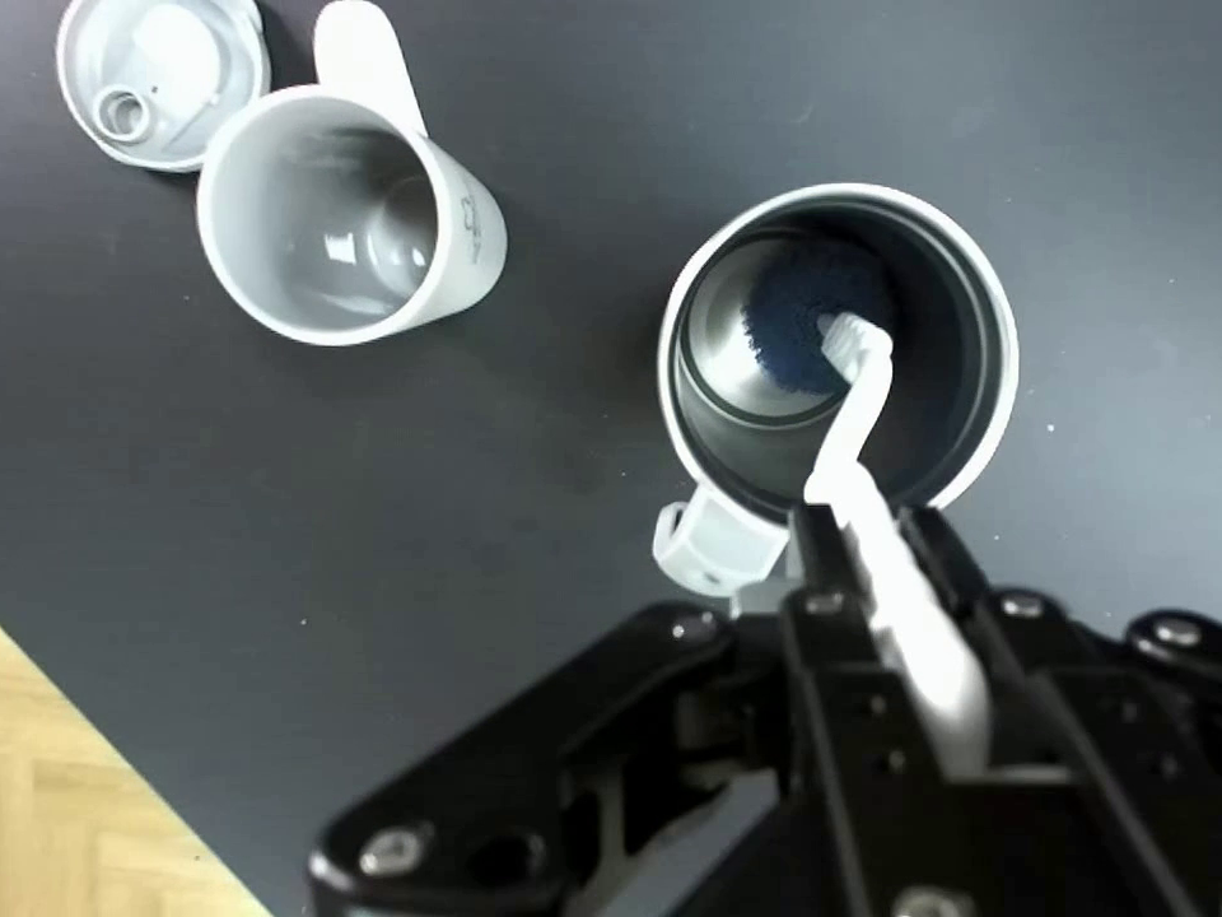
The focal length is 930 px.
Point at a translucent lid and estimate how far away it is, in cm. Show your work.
Pixel: (164, 59)
Opposite edges: (61, 85), (267, 85)
Span in pixels = 267 - 61 = 206 px
Actual span ≈ 8.8 cm
Depth = focal length × actual span / span in pixels = 930 × 8.8 / 206 = 39.7 cm
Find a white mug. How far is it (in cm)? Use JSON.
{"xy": [350, 220], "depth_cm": 41.6}
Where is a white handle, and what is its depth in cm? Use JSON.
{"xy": [362, 71], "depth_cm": 33.2}
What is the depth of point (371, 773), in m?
0.492
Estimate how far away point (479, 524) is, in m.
0.464
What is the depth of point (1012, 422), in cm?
45.1
